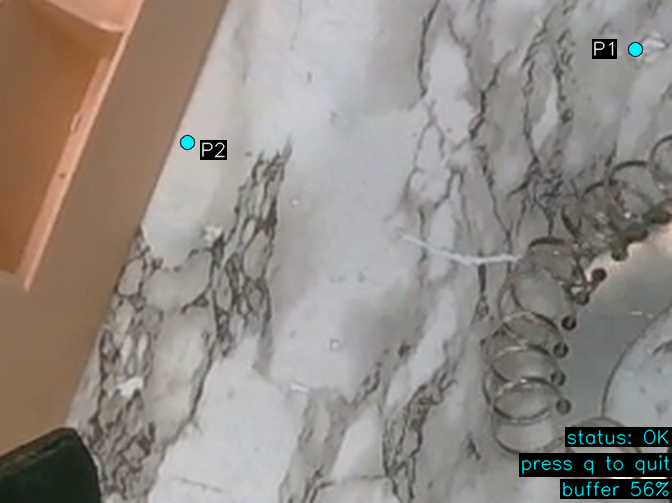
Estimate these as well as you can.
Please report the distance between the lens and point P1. Point P1 sits about 29.5 centimetres away.
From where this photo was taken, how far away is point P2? Looks like 33.5 centimetres.
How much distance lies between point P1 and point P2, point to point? Approximately 14.6 centimetres.
